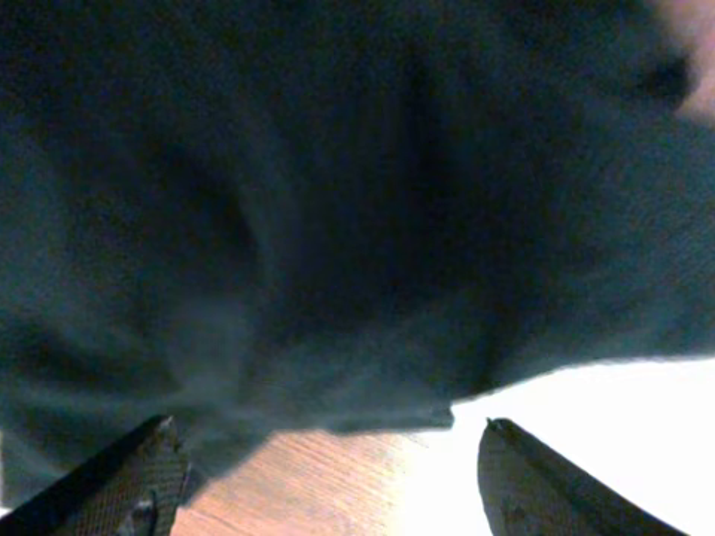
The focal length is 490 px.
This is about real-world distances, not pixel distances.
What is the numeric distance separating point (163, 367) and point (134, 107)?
7.5 cm

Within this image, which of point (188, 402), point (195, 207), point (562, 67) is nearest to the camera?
point (562, 67)

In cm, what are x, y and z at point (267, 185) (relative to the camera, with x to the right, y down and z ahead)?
(-2.3, -2.1, 12.0)

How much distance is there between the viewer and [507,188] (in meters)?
0.113

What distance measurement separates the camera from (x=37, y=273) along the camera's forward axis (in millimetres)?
135

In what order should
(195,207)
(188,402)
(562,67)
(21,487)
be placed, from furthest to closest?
(21,487) > (188,402) > (195,207) > (562,67)

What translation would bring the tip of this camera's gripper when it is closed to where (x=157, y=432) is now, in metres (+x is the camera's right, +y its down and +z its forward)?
(-0.029, -0.006, -0.012)

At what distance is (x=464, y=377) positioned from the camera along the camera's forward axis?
13.2 cm

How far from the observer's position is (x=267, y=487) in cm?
15.8

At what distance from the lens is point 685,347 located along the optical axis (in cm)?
12.1

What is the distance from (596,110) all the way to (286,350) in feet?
0.311

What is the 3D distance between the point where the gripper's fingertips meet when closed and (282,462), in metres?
0.067

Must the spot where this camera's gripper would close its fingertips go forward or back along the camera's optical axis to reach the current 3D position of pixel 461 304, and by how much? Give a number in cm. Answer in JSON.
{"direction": "forward", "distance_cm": 3.0}

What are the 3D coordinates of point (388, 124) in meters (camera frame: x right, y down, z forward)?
(0.007, -0.033, 0.111)

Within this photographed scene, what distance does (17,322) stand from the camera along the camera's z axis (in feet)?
0.465

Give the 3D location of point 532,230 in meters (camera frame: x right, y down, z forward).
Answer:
(0.041, -0.009, 0.116)

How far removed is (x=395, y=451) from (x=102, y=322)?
0.096m

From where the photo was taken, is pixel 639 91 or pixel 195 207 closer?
pixel 639 91

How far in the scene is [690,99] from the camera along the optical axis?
0.340ft

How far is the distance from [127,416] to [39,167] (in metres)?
0.081

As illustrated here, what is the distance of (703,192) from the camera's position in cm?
11.0

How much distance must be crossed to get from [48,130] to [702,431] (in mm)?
187

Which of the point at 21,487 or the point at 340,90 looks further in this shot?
the point at 21,487

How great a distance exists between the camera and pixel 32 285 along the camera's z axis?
137 millimetres

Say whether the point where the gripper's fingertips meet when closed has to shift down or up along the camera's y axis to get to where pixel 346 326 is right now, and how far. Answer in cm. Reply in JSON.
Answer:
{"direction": "up", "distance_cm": 1.9}

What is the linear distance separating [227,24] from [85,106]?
0.043 meters
